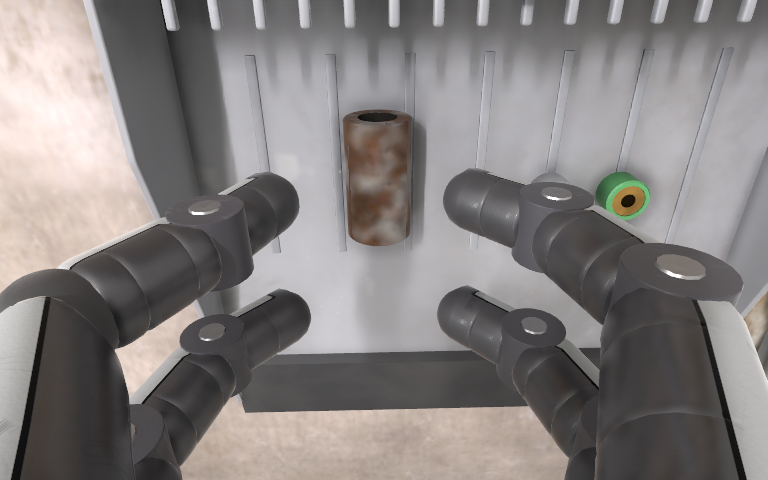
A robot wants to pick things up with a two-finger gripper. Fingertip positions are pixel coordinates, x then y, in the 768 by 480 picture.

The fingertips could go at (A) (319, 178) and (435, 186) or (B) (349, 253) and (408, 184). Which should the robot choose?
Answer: A

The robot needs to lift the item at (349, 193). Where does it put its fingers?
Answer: [[319, 170], [435, 169]]

